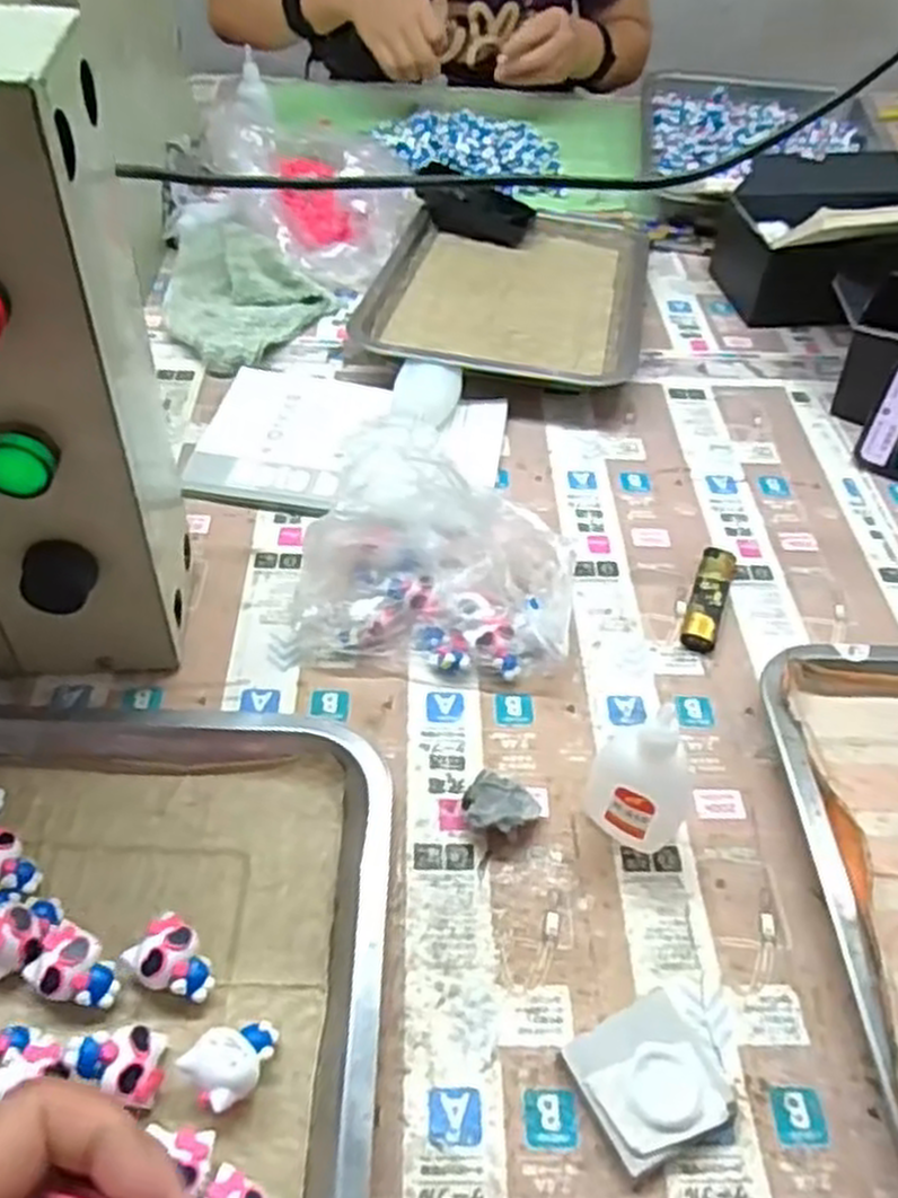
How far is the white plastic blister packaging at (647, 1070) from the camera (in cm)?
34.0
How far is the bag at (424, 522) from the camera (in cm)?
49.1
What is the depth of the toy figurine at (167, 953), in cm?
35.2
